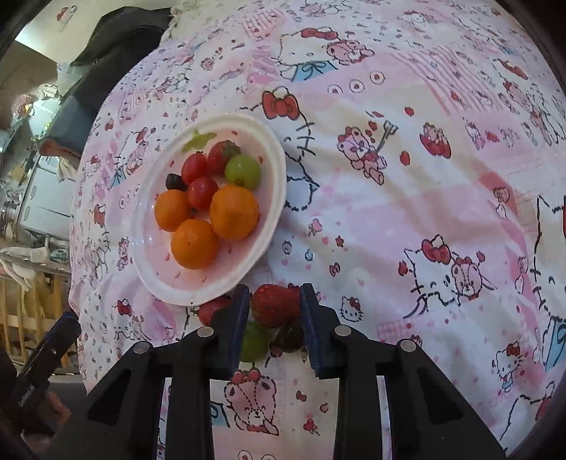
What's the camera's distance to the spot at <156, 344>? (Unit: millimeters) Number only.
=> 193
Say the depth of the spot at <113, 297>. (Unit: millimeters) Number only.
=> 224
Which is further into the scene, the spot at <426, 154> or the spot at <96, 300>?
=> spot at <96, 300>
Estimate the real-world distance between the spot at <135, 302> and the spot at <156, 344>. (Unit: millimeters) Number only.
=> 56
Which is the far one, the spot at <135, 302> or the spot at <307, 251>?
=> spot at <135, 302>
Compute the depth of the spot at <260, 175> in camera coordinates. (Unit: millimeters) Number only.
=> 185
